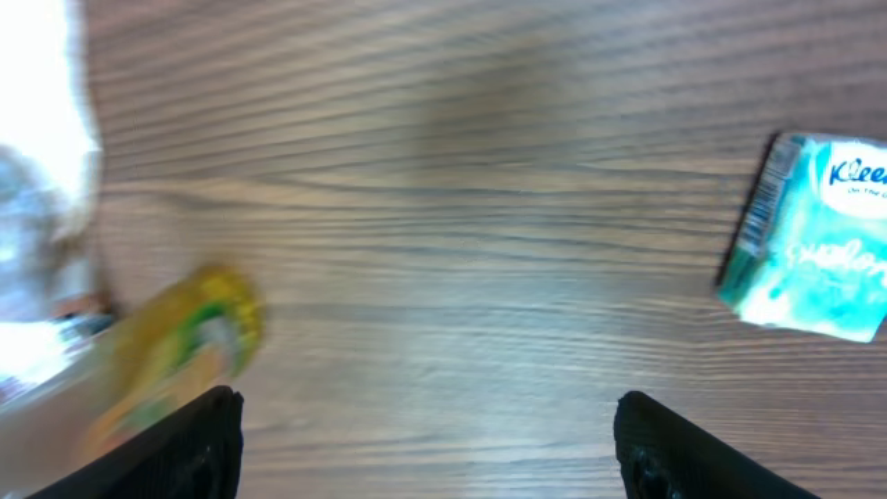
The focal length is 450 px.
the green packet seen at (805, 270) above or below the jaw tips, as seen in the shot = above
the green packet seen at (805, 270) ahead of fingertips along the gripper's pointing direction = 0.069 m
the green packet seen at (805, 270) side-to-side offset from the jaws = right by 0.129 m
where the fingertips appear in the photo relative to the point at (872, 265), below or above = below
